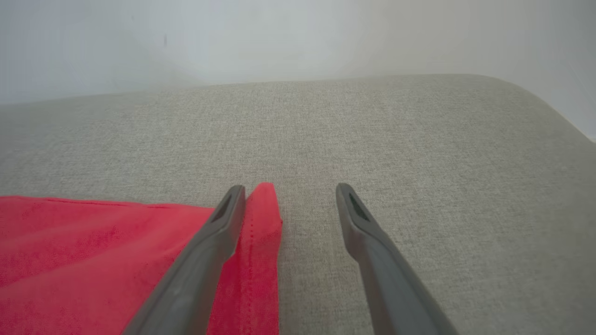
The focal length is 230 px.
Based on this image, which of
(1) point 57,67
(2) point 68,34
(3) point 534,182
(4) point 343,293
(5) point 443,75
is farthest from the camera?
(1) point 57,67

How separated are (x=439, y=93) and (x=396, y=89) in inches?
1.60

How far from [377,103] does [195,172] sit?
163 millimetres

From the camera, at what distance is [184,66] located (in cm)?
37.8

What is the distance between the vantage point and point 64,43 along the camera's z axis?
1.093ft

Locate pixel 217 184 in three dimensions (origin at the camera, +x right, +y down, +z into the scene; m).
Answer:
(-0.053, -0.001, 0.146)

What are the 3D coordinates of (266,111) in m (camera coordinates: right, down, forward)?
(-0.029, -0.064, 0.195)

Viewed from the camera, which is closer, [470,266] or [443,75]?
[470,266]

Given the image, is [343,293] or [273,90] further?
[273,90]

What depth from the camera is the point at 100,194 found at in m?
0.142

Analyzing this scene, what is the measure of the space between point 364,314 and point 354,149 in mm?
105

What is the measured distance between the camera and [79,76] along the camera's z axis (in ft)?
1.233

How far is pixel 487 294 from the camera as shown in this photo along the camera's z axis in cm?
10.7

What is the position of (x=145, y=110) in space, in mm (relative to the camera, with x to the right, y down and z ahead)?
(-140, -69, 203)

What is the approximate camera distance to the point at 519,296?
10.6 cm

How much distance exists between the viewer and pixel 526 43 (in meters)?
0.365

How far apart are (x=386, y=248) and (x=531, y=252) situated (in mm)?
110

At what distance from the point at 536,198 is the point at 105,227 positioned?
0.877ft

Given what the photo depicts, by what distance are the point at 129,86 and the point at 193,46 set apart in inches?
5.90

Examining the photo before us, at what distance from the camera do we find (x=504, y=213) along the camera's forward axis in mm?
133

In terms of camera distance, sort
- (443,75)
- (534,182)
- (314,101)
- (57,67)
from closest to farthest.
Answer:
(534,182), (314,101), (443,75), (57,67)

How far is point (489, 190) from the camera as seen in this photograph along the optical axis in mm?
143

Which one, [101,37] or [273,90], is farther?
[101,37]
